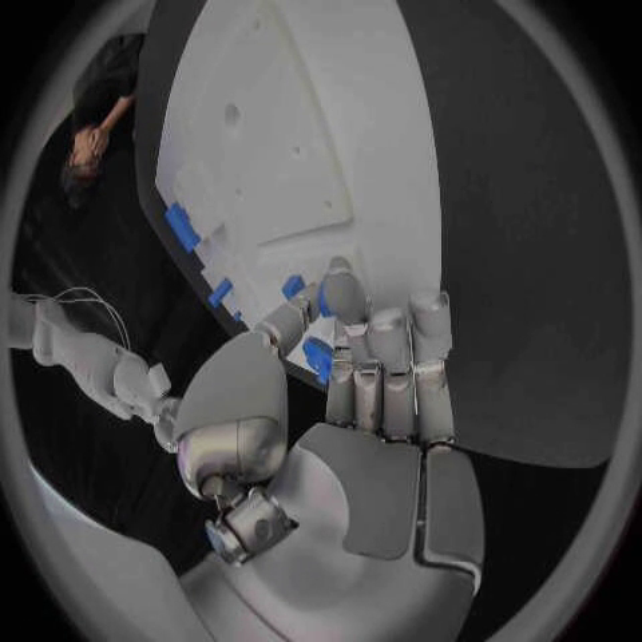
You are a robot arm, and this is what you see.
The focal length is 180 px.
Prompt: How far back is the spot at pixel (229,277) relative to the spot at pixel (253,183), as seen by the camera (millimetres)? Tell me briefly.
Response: Something like 128 millimeters.

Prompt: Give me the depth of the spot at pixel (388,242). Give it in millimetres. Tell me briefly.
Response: Close to 105 millimeters.

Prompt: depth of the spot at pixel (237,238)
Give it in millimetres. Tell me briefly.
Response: The depth is 187 millimeters.

